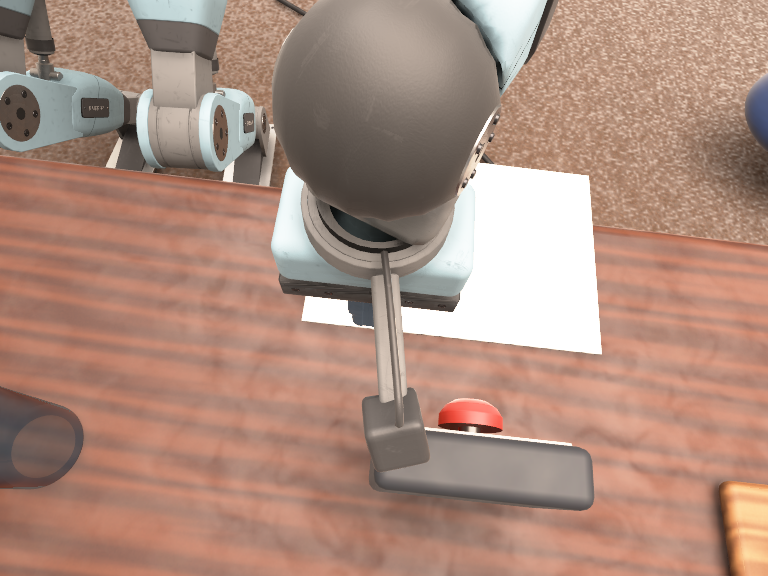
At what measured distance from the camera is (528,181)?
535 millimetres

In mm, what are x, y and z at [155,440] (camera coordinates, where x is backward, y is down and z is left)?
(-416, 126, 189)

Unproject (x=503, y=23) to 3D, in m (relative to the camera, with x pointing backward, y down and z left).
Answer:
(-0.149, -0.079, -0.036)

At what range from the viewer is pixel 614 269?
1.654 ft

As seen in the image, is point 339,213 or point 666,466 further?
point 666,466

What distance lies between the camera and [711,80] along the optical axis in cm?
160.6

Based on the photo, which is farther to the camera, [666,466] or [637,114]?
[637,114]

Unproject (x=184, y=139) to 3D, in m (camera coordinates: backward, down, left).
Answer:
(-0.812, -0.240, 0.323)

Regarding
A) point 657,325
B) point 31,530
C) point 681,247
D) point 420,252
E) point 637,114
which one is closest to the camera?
point 420,252

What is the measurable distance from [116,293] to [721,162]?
164.9cm

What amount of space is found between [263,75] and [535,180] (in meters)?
1.215

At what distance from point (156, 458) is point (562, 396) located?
351 mm

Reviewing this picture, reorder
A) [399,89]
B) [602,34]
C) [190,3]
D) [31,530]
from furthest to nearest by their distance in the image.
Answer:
[602,34], [190,3], [31,530], [399,89]

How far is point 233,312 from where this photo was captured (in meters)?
0.463

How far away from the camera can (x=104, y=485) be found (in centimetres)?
40.1

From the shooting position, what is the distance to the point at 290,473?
413 millimetres

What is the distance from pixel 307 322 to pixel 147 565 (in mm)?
225

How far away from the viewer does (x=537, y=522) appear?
41.0 cm

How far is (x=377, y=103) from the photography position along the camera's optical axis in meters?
0.138

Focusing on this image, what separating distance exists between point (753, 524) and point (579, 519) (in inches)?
5.35

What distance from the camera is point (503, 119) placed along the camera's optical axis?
1493 millimetres

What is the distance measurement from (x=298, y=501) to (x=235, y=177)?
3.537 feet
